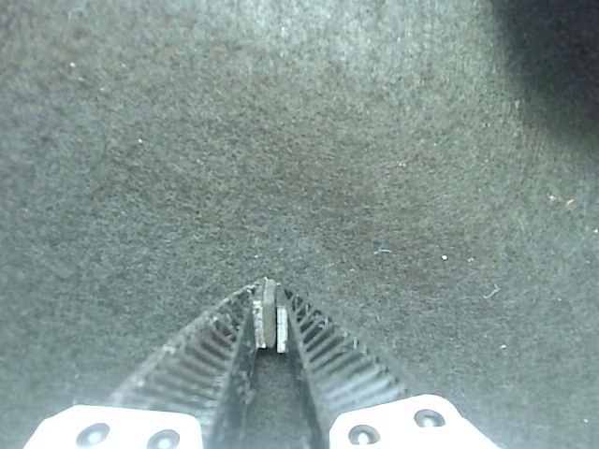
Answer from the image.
the surface at column 83, row 137 observed depth: 11.9 cm
sensor-to-surface at column 103, row 311 distance: 12.5 cm
the surface at column 24, row 44 camera range: 11.4 cm
depth of the surface at column 340, row 265: 12.7 cm
the surface at column 417, row 40 camera range: 12.0 cm
the surface at column 545, row 355 observed depth: 13.6 cm
the surface at column 536, row 330 camera distance: 13.6 cm
